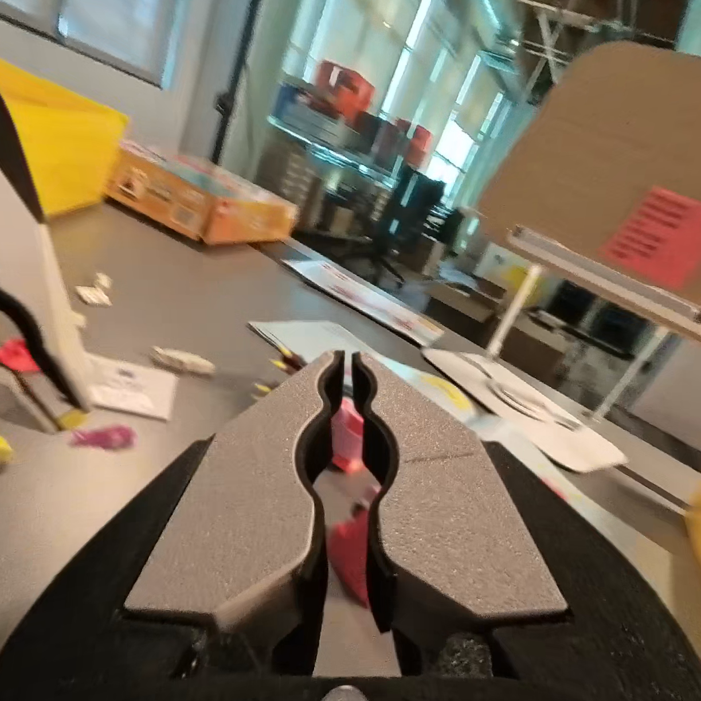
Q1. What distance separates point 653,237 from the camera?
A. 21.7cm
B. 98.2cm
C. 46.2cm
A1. C

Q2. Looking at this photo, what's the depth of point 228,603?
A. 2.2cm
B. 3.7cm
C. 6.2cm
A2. C

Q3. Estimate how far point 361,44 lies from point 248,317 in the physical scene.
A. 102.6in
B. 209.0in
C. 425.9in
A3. B

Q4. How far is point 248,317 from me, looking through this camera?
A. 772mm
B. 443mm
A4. B

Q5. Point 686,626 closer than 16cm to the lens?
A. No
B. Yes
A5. A

